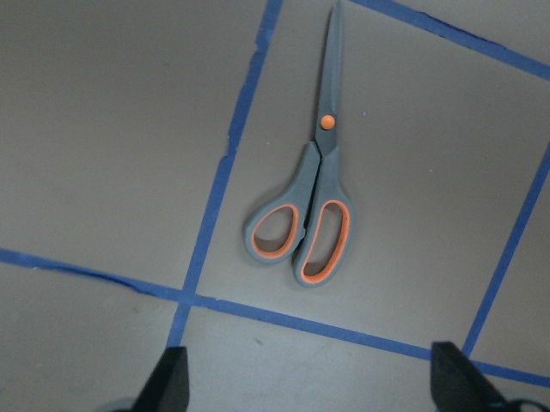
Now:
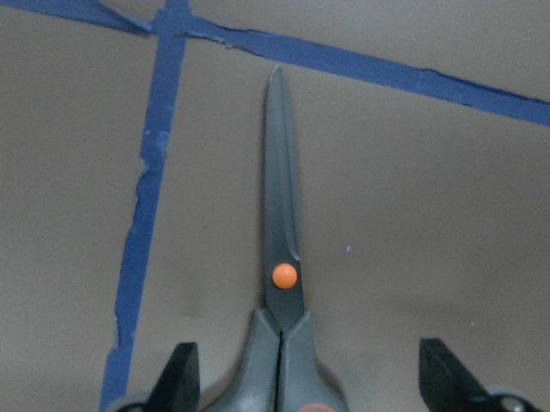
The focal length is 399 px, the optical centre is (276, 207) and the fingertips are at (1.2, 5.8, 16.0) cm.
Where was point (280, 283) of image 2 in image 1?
[324, 126]
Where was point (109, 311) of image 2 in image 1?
[225, 132]
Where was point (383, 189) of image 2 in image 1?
[389, 81]
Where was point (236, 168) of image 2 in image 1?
[307, 56]
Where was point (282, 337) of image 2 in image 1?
[321, 159]
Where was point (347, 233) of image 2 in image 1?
[365, 105]
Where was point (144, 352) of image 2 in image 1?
[241, 160]
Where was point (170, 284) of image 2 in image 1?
[261, 121]
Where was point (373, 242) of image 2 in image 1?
[379, 112]
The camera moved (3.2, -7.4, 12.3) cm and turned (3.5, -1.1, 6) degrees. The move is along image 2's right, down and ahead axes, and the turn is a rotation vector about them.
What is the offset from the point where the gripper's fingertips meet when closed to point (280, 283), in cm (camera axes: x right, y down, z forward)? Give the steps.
In image 1: (324, 126)
Lens distortion: small
Corrected for the turn = (324, 126) rotated by (-3.5, 1.1, -6) degrees = (324, 146)
Disparity in y = 146 - 283 = -137 px
Pixels from centre = 146 - 207 = -61 px
Depth = (focal length * move down - pixels from centre * move ahead) / disparity = (399 * (-7.4) - (-61) * 12.3) / (-137) = (-2952.6 - (-750.3)) / (-137) = -2202.3 / (-137) = 16.1 cm
Right of the camera = (x - centre x) * depth / focal length = (280 - 276) * 16.1 / 399 = 0.2 cm
Down from the camera = (y - centre y) * depth / focal length = (283 - 207) * 16.1 / 399 = 3.1 cm
Offset = (right, down, depth) - fingertips = (0.2, 3.1, 16.1) - (1.2, 5.8, 16.0) = (-1.0, -2.7, 0.1) cm
Would closing now pinch that exact spot? no
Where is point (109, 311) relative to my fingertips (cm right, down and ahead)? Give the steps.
In image 1: (225, 132)
Lens distortion: small
Corrected for the turn = (225, 132) rotated by (-3.5, 1.1, -6) degrees = (227, 162)
Disparity in y = 162 - 311 = -149 px
Pixels from centre = 162 - 207 = -45 px
Depth = (focal length * move down - pixels from centre * move ahead) / disparity = (399 * (-7.4) - (-45) * 12.3) / (-149) = (-2952.6 - (-553.5)) / (-149) = -2399.1 / (-149) = 16.1 cm
Right of the camera = (x - centre x) * depth / focal length = (109 - 276) * 16.1 / 399 = -6.7 cm
Down from the camera = (y - centre y) * depth / focal length = (311 - 207) * 16.1 / 399 = 4.2 cm
Offset = (right, down, depth) - fingertips = (-6.7, 4.2, 16.1) - (1.2, 5.8, 16.0) = (-7.9, -1.6, 0.1) cm
Would closing now pinch that exact spot? no
